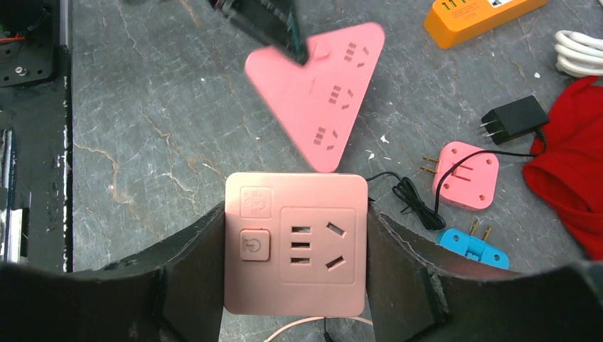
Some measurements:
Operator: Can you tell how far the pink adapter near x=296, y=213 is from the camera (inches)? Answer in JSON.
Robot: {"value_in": 4.9}
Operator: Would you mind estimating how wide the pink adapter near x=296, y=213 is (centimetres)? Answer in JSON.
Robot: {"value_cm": 5.6}
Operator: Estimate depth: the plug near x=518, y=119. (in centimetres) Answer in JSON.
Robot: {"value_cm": 31.6}
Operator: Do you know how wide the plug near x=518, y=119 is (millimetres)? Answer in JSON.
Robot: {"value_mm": 37}
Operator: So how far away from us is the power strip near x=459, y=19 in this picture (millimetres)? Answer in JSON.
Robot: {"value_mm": 349}
